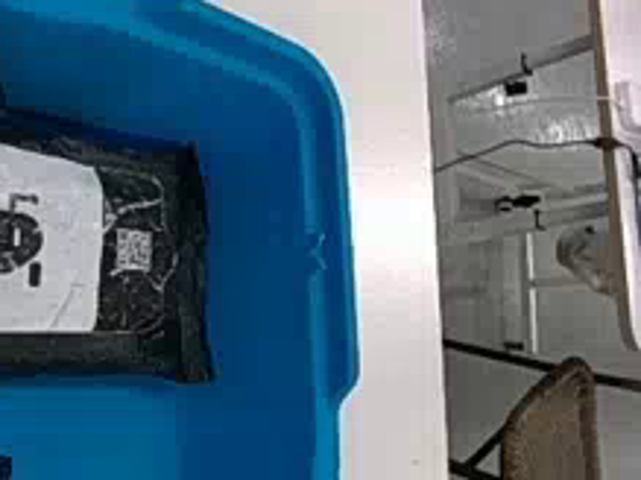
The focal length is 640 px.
[request] Point (551, 414) — depth? Round it. Tell me briefly.
[reply] In camera coordinates, point (551, 414) has a depth of 133 cm.
[request] How much more depth does point (496, 27) have than point (185, 355)? Round it. Tell me briefly.
[reply] From the viewpoint, point (496, 27) is farther than point (185, 355) by approximately 210 cm.
[request] camera to point (80, 197) distance pls
Round it. Tell me briefly.
[reply] Point (80, 197) appears at a camera distance of 20 cm.
